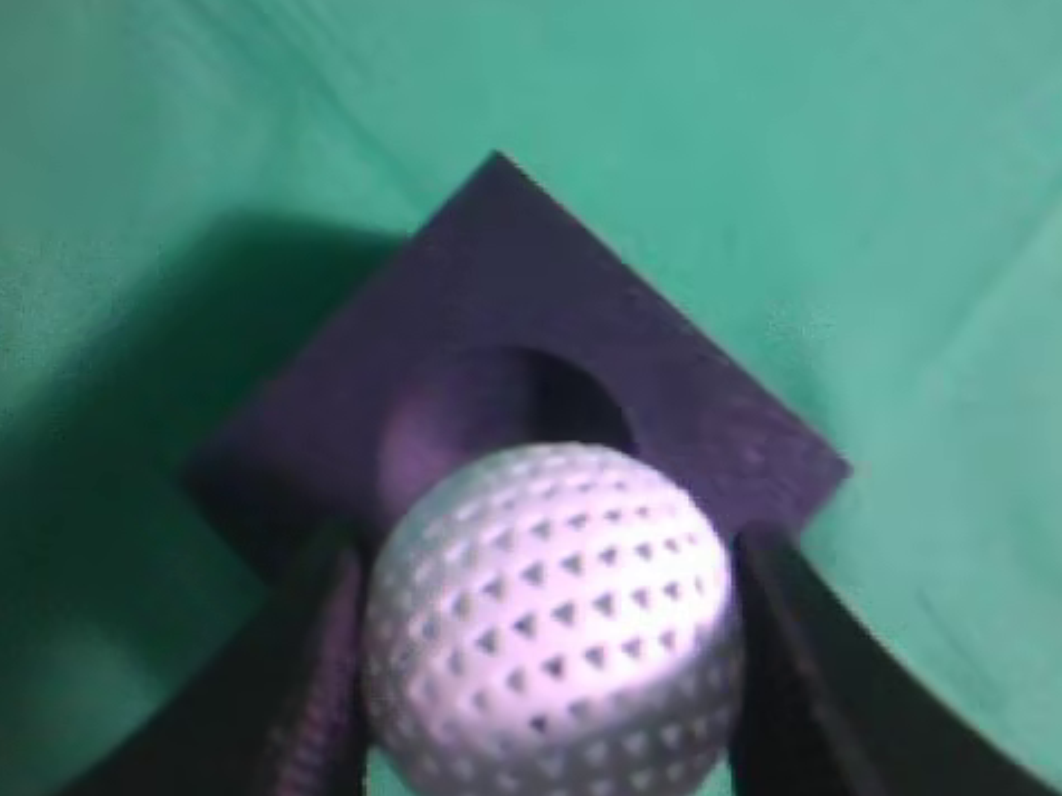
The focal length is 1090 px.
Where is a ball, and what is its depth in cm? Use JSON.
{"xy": [551, 638], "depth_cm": 9.7}
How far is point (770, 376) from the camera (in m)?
0.270
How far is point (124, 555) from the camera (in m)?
0.267
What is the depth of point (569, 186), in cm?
28.4
